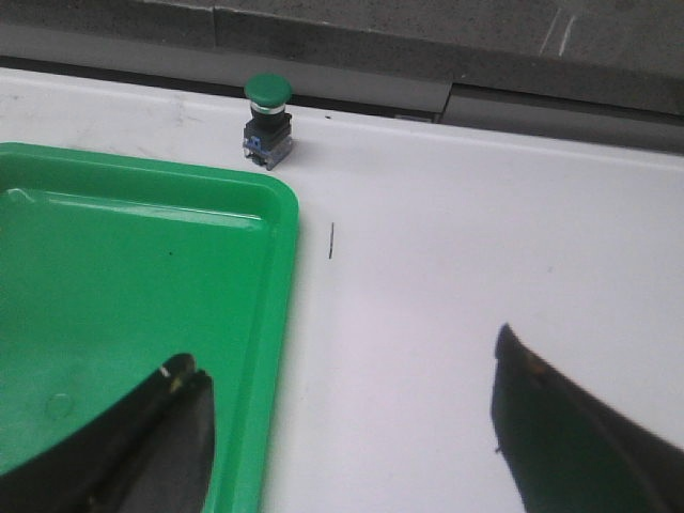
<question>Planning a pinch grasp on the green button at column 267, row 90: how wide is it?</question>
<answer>~3.7 centimeters</answer>
